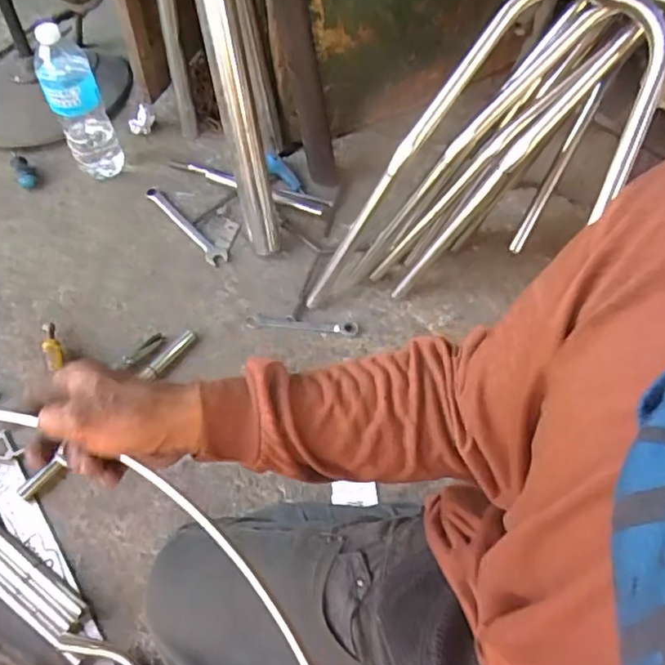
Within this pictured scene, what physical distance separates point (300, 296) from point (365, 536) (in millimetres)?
445

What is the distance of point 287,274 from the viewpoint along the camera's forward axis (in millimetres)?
944

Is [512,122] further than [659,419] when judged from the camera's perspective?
Yes

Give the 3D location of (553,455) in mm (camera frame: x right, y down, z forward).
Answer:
(95, 54, 267)

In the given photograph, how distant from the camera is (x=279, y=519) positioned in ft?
2.053

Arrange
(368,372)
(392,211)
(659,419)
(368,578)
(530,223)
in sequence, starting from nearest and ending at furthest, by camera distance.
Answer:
(659,419)
(368,372)
(368,578)
(392,211)
(530,223)

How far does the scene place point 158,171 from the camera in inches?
40.33

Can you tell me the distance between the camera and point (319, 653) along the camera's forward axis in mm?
502

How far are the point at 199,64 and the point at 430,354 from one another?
0.913 meters

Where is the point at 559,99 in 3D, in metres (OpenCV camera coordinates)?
(0.272, -0.283, 0.758)

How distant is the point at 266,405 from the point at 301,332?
50.0 centimetres

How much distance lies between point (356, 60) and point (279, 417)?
2.707 feet

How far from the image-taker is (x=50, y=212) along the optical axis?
0.969 meters

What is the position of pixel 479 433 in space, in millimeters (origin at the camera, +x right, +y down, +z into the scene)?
(92, 64, 387)

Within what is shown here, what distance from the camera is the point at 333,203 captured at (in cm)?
99.9

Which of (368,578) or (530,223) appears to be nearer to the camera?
(368,578)

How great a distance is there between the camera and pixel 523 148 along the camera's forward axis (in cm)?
78.4

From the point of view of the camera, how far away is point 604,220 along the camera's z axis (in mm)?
278

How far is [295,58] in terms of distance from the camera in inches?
37.80

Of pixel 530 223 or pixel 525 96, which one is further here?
pixel 530 223

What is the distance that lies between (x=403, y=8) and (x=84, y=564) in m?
0.967

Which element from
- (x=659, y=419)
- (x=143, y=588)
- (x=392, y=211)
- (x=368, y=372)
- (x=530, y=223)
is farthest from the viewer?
(x=530, y=223)

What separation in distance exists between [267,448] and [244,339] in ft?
1.587
